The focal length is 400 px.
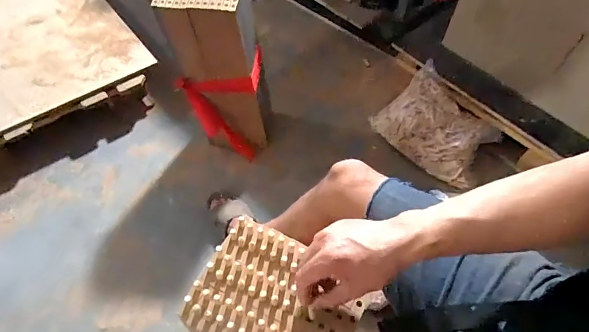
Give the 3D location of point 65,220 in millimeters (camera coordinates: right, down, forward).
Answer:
(-568, 135, 995)

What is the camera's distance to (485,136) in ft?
3.897

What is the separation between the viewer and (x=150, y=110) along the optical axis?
1.316 metres

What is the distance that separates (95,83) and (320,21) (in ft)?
2.917

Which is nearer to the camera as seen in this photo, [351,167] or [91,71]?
[351,167]

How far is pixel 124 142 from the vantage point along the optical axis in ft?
4.285

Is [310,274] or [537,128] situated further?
[537,128]

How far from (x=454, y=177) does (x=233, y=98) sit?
0.672 m

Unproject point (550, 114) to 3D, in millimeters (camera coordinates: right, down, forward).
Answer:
(734, -148, 1150)

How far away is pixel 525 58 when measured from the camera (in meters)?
1.131

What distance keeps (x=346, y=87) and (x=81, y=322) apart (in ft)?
3.578

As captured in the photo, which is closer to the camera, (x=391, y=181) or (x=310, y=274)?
(x=310, y=274)

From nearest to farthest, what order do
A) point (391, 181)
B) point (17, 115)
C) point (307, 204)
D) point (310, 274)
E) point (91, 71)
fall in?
1. point (310, 274)
2. point (391, 181)
3. point (307, 204)
4. point (17, 115)
5. point (91, 71)

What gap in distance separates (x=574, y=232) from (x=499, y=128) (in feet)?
2.941

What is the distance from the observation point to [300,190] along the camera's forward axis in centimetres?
121.9

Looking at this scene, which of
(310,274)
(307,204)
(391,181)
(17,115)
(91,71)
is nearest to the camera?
(310,274)

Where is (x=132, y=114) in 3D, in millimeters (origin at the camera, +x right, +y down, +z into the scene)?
(-535, -170, 1325)

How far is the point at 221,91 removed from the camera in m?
1.061

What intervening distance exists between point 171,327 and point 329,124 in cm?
75.5

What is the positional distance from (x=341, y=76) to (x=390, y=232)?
1115 mm

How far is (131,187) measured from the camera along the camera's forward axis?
1215mm

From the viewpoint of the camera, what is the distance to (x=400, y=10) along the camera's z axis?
1448 millimetres

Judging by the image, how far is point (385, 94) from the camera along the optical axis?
1.501 meters
